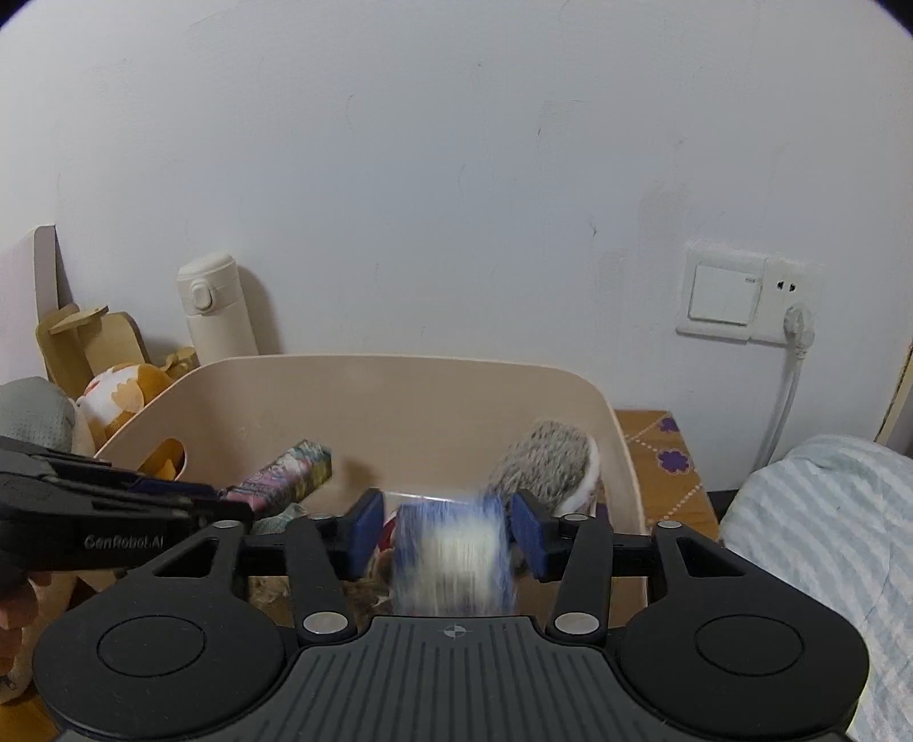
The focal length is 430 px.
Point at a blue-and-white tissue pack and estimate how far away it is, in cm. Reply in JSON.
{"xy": [454, 551], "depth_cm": 11.8}
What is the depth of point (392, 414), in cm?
29.4
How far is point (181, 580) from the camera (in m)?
0.060
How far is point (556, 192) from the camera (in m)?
0.320
